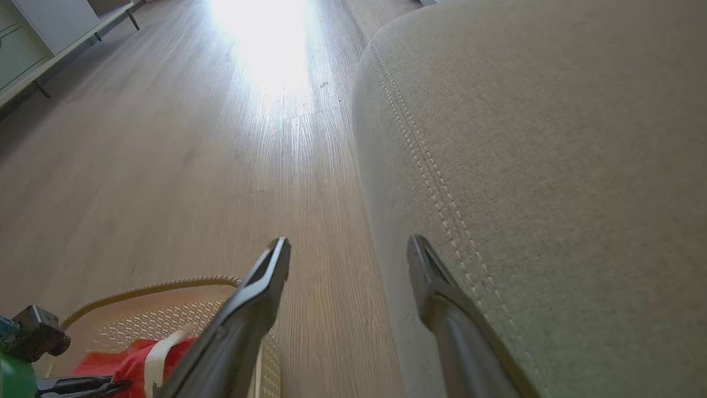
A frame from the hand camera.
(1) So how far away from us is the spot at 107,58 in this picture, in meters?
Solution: 1.640 meters
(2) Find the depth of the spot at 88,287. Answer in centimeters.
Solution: 57.4 centimeters
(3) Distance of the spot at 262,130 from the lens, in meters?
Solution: 0.852 meters
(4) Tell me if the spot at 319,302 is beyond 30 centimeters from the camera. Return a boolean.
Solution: true
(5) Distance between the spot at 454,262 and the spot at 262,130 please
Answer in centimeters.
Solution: 80.5 centimeters
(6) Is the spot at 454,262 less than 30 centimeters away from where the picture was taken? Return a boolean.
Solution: true
